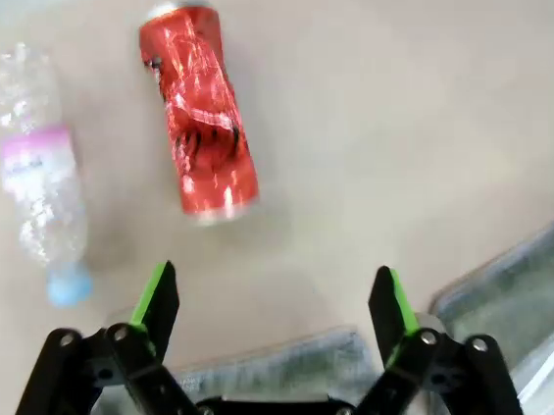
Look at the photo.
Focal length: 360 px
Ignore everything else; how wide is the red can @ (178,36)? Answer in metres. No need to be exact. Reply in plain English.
In reality, the red can @ (178,36) is 0.04 metres wide.
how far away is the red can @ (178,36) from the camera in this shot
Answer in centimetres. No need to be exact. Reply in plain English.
The estimated depth of the red can @ (178,36) from the camera is 19 centimetres.
